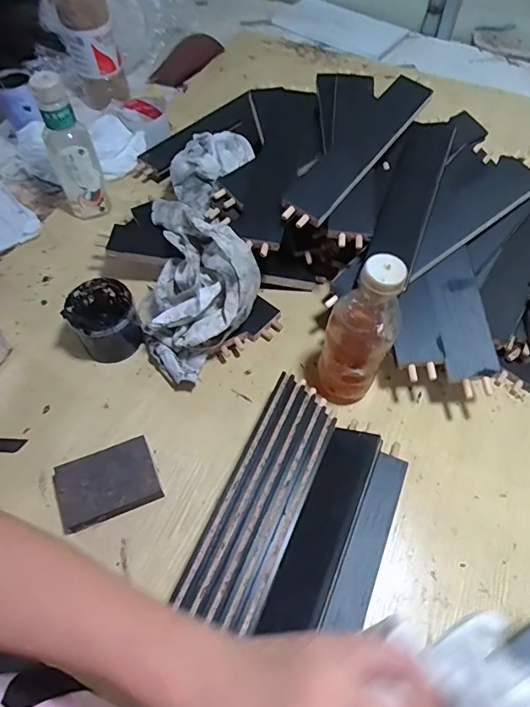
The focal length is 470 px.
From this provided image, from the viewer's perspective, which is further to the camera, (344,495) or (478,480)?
(478,480)

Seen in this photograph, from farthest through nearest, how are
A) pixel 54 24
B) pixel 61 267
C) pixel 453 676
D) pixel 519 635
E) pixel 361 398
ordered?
1. pixel 54 24
2. pixel 61 267
3. pixel 361 398
4. pixel 519 635
5. pixel 453 676

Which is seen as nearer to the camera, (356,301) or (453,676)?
(453,676)

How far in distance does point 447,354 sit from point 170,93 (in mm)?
752

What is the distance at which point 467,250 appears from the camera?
57.2cm

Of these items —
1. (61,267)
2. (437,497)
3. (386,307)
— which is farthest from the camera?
(61,267)

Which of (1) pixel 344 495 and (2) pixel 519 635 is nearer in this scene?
(2) pixel 519 635

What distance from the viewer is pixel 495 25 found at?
104.8 cm

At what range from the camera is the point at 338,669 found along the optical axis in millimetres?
245

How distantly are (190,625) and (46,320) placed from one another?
1.496 ft

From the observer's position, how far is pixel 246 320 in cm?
58.3

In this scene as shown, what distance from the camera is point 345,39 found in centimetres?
126.5

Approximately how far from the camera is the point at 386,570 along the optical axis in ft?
1.541

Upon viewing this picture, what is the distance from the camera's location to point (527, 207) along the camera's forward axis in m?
0.594

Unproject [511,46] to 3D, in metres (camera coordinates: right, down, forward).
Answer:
(0.555, -0.689, 1.057)

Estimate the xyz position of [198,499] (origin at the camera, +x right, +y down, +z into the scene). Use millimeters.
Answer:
(-72, 159, 513)

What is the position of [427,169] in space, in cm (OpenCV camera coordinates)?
(21.2, -24.0, 61.3)

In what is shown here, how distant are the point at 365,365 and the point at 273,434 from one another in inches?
4.78

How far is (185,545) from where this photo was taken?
0.484 m

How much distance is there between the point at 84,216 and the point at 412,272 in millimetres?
478

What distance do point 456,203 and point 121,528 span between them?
54.6cm

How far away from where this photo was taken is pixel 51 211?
0.723 m

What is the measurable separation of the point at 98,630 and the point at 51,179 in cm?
72.2
